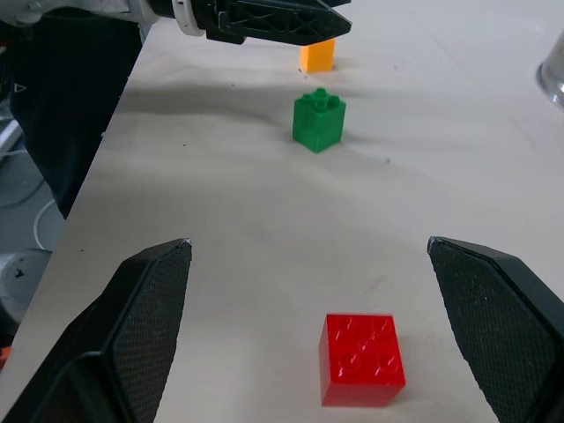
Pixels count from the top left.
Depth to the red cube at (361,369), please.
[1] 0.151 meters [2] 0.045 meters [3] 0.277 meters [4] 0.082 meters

1

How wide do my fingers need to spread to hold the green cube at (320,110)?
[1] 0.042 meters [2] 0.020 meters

1

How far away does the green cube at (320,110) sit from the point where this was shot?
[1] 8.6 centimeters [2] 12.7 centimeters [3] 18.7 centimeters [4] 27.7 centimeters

4

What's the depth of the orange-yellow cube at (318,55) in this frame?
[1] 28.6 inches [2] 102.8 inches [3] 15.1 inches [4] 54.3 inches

3

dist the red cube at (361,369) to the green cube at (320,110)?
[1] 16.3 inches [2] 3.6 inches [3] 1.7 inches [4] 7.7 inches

4

